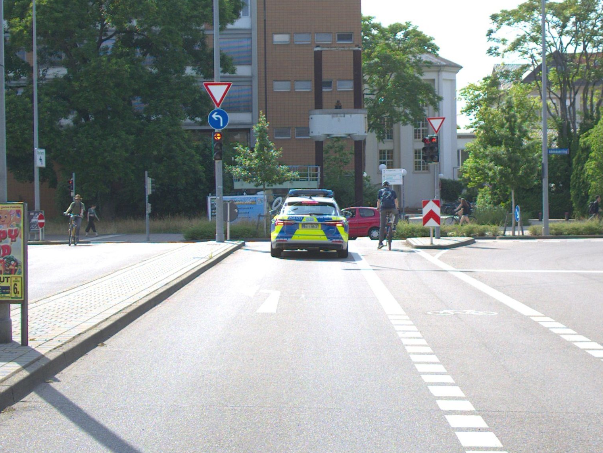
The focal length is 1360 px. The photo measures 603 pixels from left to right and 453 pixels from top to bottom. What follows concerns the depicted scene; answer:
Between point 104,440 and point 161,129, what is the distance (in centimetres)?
7009

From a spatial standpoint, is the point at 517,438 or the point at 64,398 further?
the point at 64,398

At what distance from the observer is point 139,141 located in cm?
7672

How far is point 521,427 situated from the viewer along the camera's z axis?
30.4 ft

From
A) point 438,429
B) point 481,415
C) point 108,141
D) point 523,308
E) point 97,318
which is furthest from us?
point 108,141

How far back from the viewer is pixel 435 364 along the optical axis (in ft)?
41.1

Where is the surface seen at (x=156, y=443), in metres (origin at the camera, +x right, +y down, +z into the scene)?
(-0.90, 1.33, 8.43)

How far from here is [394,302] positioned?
19.5m

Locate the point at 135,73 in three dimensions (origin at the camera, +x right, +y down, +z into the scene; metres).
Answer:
(-9.36, -8.56, 76.61)

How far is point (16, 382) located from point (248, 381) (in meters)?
2.00

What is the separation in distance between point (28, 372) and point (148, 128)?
68714 millimetres

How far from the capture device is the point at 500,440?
8732 millimetres

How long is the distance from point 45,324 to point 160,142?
210ft

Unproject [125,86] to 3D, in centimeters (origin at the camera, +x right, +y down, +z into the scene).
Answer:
(-985, -780, 7630)

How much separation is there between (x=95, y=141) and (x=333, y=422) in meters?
67.6

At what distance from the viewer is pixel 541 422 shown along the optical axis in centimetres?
948

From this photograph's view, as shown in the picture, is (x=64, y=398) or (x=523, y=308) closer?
(x=64, y=398)

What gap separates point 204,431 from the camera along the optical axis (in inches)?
352

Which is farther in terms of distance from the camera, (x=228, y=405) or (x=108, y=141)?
(x=108, y=141)

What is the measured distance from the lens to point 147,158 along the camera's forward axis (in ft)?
256

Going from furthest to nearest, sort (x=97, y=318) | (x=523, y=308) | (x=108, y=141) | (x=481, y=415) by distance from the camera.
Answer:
(x=108, y=141) > (x=523, y=308) > (x=97, y=318) > (x=481, y=415)

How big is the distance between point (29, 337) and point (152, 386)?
246 cm

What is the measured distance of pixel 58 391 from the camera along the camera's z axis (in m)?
10.5
